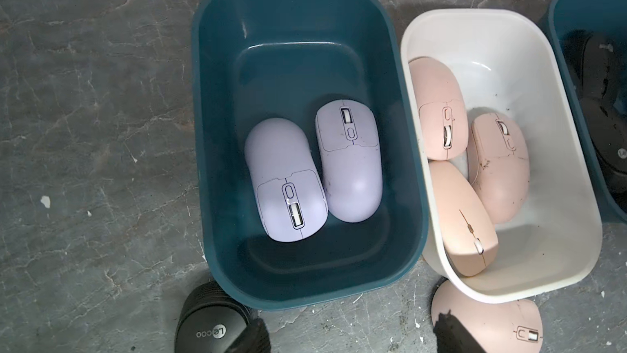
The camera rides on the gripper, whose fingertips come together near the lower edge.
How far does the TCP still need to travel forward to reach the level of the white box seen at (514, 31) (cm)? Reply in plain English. The fingertips would draw even with the white box seen at (514, 31) after a forward move of 25.3 cm.
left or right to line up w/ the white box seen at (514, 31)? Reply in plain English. To line up with the white box seen at (514, 31), the gripper must shift right.
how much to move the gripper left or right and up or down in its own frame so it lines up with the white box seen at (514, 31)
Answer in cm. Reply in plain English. The alignment correction needed for the white box seen at (514, 31) in the end effector's frame is 16.5 cm to the right and 8.9 cm up.
